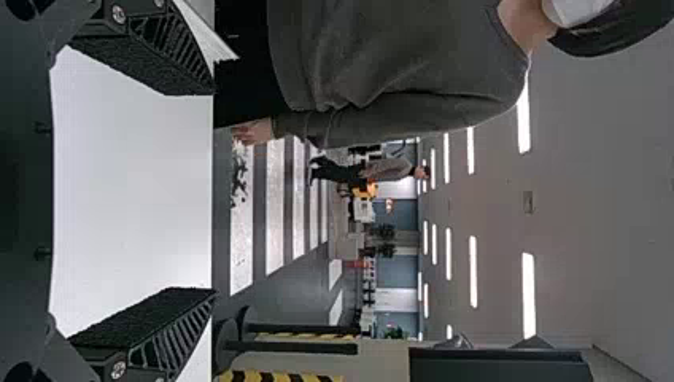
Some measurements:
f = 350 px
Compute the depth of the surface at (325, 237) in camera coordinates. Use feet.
19.9 ft
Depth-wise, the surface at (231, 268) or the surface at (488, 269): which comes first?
the surface at (231, 268)
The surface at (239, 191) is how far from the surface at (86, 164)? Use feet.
7.3 ft
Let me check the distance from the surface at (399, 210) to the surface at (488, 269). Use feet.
17.8 ft
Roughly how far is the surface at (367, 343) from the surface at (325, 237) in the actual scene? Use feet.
11.2 ft
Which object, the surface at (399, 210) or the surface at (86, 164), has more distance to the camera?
the surface at (399, 210)
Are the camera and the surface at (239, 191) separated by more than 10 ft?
no
